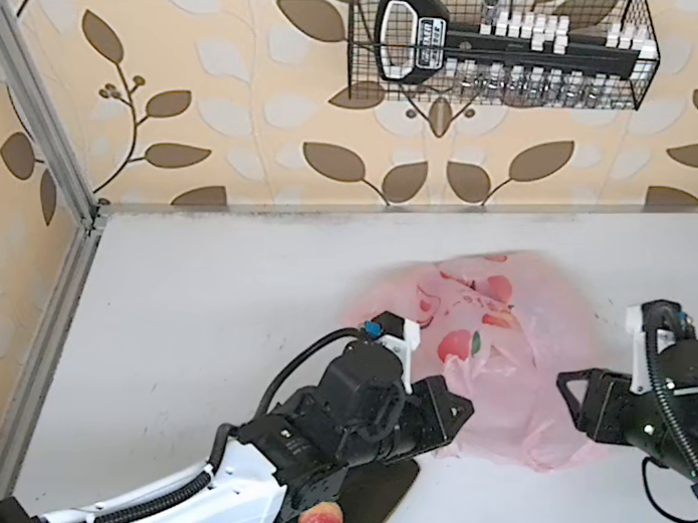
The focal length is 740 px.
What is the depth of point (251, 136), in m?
1.155
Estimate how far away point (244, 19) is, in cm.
100.9
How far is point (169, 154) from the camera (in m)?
1.186
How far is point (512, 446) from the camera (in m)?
0.899
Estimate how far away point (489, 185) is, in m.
1.237
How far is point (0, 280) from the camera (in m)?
1.028
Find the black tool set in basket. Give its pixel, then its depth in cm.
(417, 40), 86.0 cm
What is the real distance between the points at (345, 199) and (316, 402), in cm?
65.9
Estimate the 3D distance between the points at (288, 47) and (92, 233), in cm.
47.6
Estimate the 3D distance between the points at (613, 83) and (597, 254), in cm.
40.1
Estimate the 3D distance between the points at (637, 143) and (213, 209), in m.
0.704
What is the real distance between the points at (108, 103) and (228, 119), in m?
0.178
